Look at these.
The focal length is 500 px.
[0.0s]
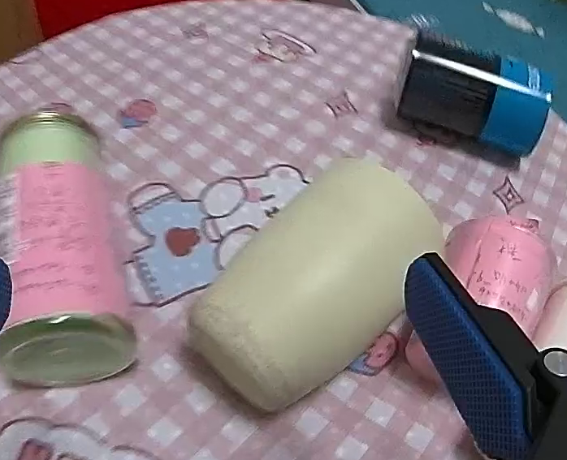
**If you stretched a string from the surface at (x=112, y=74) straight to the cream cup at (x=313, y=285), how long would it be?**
26.9 centimeters

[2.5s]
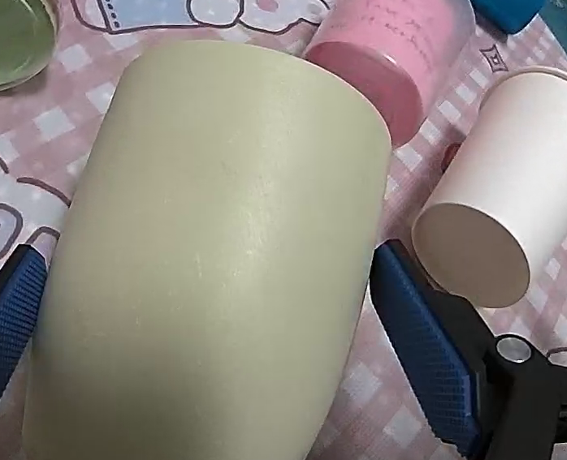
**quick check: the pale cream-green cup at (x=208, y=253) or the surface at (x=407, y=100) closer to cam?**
The pale cream-green cup at (x=208, y=253)

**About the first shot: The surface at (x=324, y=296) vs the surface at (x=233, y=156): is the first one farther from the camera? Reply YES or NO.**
NO

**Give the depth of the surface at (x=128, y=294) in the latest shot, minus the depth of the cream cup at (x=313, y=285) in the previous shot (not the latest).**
-10.9 centimeters

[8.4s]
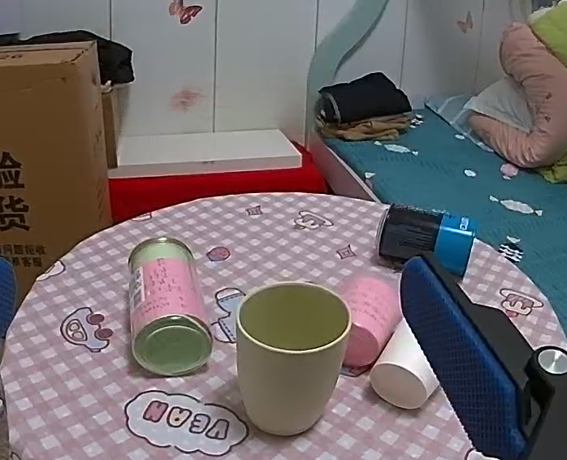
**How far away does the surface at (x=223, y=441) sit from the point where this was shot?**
36.0 centimeters

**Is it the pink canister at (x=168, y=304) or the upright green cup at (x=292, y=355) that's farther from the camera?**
The pink canister

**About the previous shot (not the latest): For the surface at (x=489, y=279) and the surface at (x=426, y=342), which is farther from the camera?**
The surface at (x=489, y=279)

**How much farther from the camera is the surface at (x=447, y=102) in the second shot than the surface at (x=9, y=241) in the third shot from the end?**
6.2 centimeters

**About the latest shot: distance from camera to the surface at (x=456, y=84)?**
210.3 centimeters

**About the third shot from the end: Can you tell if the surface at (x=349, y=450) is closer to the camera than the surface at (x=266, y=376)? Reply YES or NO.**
NO

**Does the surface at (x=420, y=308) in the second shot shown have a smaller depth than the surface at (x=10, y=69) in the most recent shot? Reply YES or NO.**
YES

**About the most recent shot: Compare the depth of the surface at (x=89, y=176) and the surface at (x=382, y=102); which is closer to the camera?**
The surface at (x=89, y=176)

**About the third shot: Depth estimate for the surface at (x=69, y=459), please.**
32.1 centimeters

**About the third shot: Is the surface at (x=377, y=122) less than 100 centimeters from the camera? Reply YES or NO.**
NO

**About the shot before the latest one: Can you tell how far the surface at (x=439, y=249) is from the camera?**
18.6 centimeters

